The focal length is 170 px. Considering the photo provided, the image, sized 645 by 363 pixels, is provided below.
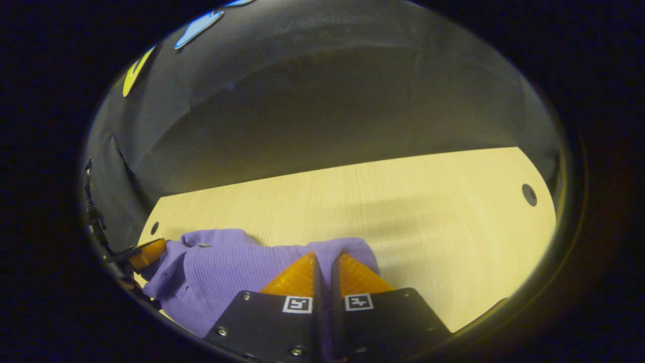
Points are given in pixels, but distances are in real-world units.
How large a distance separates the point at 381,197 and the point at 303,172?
5.37 inches

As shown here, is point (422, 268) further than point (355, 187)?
No

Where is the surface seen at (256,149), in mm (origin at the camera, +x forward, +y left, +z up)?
(241, 108, 66)

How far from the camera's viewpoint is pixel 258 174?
0.290 m

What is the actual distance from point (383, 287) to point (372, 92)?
219mm

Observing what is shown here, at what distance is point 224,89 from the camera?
0.493 ft

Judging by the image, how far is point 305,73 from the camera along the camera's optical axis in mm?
144

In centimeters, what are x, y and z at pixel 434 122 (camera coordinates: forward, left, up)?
(18.2, -16.7, 10.8)

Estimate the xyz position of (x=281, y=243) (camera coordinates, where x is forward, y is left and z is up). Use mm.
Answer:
(181, 50, -80)

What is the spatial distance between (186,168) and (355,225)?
1.290 feet

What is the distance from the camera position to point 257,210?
9.13 inches

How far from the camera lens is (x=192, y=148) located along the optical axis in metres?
0.236

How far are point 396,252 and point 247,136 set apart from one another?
0.264 meters

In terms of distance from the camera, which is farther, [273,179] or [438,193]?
[273,179]

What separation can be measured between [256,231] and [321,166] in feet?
0.509

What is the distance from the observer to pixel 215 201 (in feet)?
0.913

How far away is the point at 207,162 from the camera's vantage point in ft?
0.869

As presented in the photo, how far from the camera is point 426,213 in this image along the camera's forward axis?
6.28 inches

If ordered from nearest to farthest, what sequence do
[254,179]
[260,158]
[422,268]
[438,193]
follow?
[422,268]
[438,193]
[260,158]
[254,179]

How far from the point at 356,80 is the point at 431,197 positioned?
18.7cm

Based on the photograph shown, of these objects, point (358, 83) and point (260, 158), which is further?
point (260, 158)

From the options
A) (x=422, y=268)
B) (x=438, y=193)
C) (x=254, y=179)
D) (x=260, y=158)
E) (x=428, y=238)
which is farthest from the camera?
(x=254, y=179)

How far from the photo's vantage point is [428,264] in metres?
0.117
